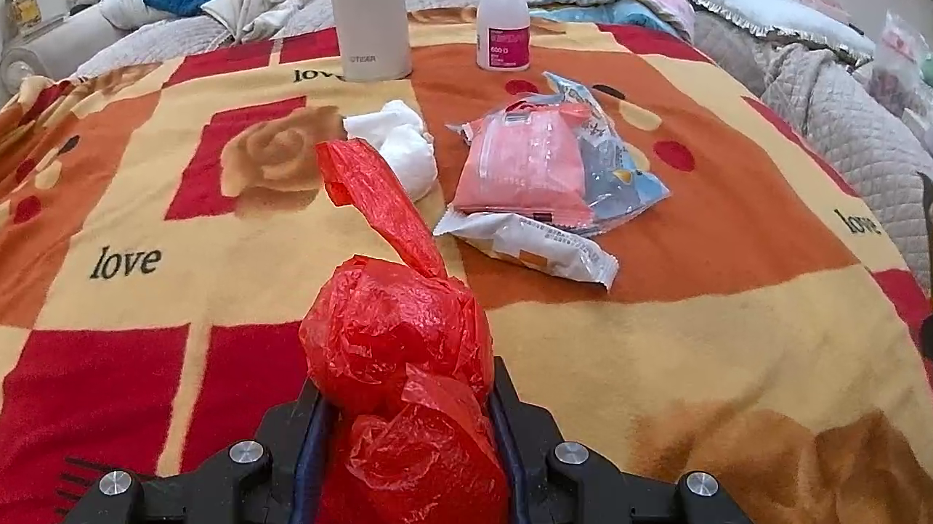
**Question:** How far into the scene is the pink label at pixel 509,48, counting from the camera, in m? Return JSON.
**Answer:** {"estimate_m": 0.358}

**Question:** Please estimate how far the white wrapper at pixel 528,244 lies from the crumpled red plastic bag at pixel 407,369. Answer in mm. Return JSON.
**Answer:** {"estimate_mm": 128}

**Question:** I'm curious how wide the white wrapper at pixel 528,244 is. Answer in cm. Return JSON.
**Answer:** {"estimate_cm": 2.2}

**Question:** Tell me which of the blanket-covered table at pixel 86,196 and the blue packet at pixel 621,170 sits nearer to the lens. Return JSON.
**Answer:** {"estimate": "blue packet"}

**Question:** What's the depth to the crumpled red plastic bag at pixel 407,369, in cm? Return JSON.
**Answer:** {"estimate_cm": 9.0}

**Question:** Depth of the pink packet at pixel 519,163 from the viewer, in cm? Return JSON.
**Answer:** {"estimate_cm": 21.0}

